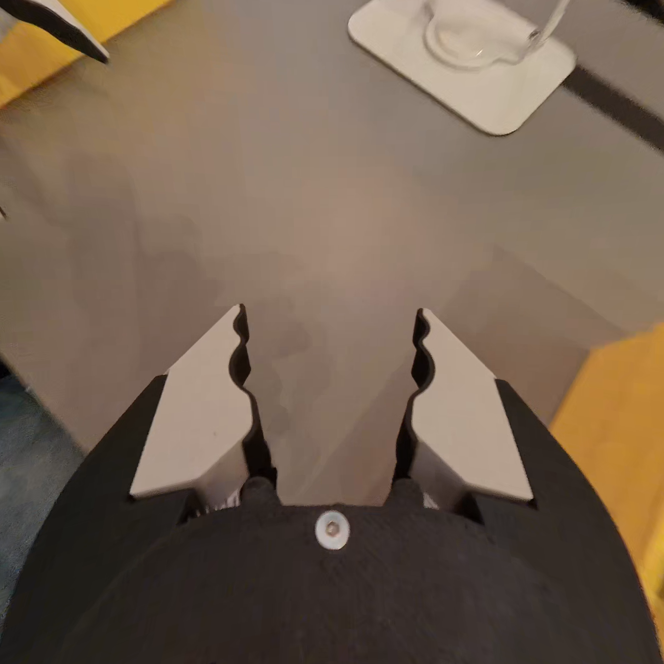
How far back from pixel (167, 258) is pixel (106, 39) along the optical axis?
Approximately 5 cm.
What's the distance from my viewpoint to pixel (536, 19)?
The depth is 35 cm.
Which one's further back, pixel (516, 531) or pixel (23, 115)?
Pixel (23, 115) is more distant.
